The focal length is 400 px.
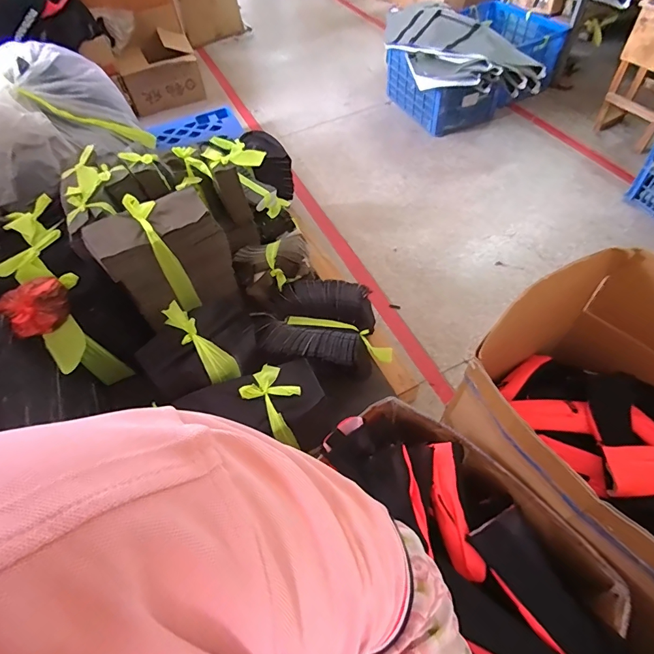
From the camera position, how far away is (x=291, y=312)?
1.367 metres

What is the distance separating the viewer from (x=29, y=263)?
116.5cm

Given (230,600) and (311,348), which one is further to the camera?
(311,348)

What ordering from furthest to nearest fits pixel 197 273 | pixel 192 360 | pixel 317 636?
pixel 197 273 > pixel 192 360 > pixel 317 636

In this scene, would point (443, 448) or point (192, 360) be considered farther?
point (192, 360)

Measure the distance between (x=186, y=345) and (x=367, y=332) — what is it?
0.588 meters

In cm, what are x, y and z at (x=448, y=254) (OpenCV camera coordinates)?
(56.0, -33.4, 184.6)

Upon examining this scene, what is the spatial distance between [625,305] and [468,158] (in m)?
1.619

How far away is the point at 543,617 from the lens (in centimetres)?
69.8

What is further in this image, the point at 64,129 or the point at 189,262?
the point at 64,129

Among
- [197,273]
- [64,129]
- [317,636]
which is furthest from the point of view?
[64,129]

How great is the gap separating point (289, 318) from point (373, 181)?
1.236m

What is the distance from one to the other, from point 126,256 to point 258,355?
1.519ft

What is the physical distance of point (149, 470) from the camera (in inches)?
5.07

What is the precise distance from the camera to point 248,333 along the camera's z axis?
3.937 feet

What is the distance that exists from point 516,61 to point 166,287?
7.020 ft

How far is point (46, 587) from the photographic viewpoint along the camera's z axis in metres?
0.100

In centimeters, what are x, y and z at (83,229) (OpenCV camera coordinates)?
(-69.2, -27.8, 113.6)

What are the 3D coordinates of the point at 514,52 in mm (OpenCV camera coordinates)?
(995, -1456, 2116)

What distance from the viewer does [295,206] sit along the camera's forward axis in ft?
6.212

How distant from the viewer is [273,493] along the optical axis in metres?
0.162

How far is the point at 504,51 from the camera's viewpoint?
83.60 inches

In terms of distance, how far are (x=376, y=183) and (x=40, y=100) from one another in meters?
1.601
